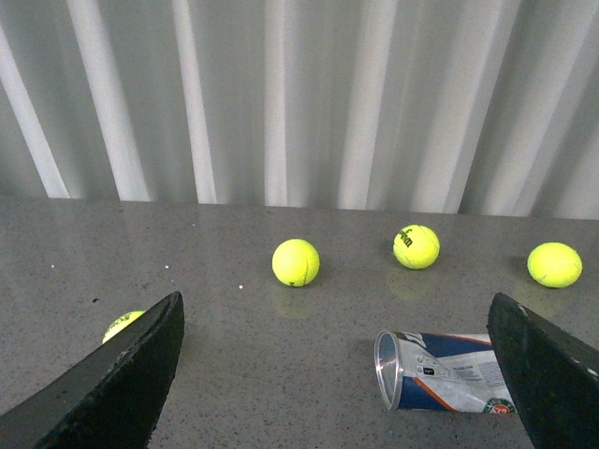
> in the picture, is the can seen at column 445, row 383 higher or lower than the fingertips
In the picture, the can seen at column 445, row 383 appears lower than the fingertips.
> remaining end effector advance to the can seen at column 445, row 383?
Looks like 13.9 centimeters.
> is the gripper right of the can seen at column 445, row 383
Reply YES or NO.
NO.
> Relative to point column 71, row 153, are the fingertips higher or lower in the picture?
The fingertips are lower in the picture.
